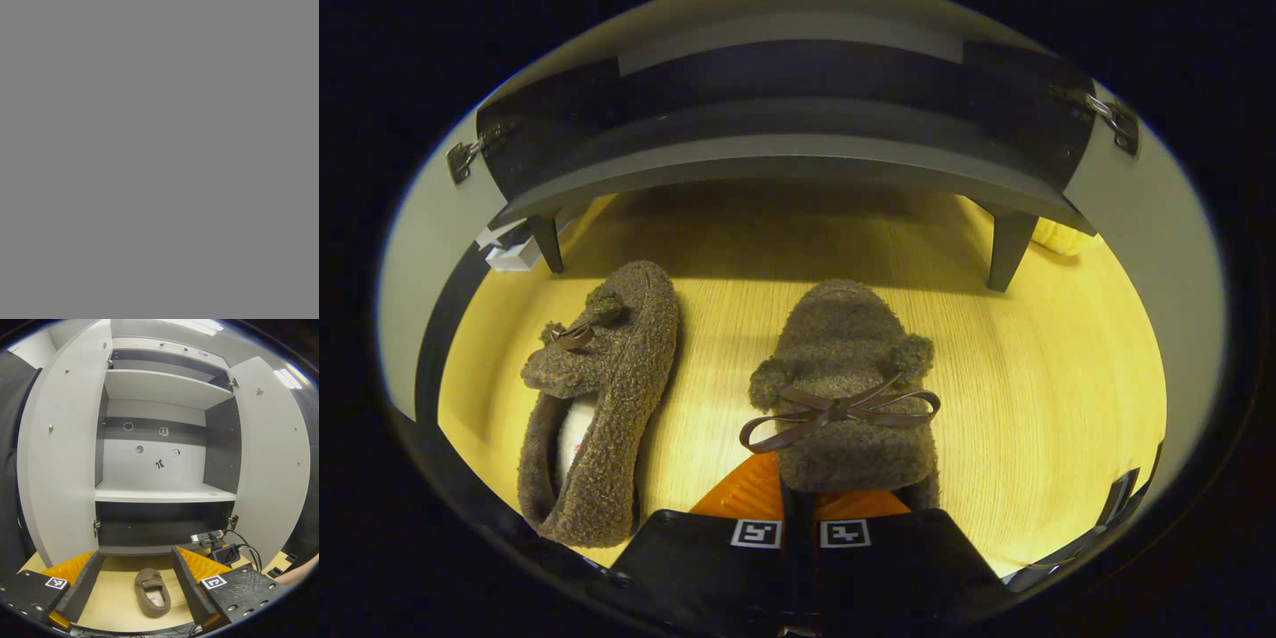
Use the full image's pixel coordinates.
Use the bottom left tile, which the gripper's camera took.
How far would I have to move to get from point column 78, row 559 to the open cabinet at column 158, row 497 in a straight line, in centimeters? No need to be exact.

29

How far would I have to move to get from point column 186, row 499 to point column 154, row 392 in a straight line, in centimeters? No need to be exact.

47

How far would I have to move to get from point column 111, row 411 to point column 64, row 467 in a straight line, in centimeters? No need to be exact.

46

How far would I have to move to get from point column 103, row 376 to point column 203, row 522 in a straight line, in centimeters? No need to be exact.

73

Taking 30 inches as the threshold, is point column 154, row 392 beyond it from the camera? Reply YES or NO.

NO

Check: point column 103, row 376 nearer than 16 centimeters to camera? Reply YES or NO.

NO

